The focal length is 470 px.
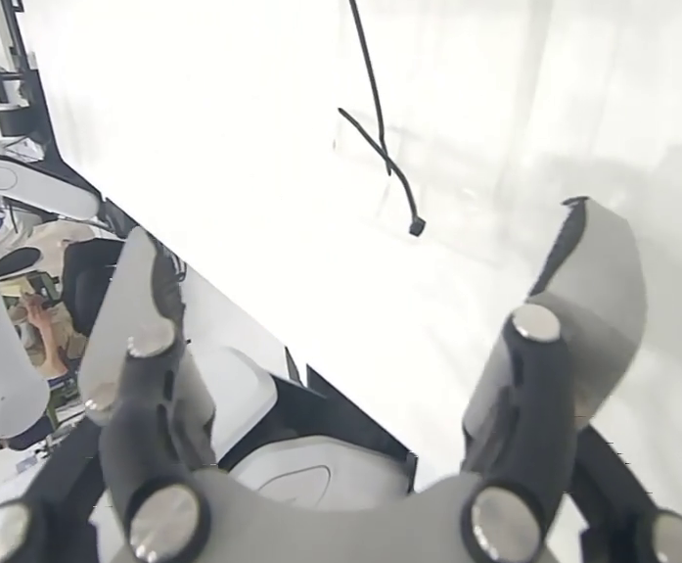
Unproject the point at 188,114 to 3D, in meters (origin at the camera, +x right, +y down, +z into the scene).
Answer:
(-0.112, -0.129, 0.324)

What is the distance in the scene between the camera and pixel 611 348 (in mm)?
77

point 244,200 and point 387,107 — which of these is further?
point 244,200

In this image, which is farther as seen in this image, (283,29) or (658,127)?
(283,29)

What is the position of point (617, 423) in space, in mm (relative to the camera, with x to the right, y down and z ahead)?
(93, 46, 153)

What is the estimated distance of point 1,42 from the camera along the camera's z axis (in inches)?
53.47

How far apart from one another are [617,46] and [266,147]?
0.623 feet

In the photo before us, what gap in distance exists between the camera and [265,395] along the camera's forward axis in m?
0.622

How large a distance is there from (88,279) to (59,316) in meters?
0.276

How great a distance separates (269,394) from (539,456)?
0.584 metres

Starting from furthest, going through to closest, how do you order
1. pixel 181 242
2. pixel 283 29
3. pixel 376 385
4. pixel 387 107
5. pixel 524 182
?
pixel 181 242 → pixel 376 385 → pixel 283 29 → pixel 387 107 → pixel 524 182

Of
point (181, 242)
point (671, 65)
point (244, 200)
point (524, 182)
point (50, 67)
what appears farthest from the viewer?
point (50, 67)

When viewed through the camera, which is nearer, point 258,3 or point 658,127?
point 658,127

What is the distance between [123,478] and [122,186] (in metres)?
0.514

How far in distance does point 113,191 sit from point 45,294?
2386 mm

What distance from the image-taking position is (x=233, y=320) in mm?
2281

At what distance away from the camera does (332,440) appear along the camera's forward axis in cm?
69.4

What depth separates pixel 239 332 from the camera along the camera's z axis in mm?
2279

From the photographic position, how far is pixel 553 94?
128 millimetres

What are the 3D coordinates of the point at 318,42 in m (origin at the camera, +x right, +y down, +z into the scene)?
(-0.009, -0.113, 0.196)

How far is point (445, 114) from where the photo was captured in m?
0.159

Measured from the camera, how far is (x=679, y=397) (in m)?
0.135

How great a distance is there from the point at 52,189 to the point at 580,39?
7.122 feet
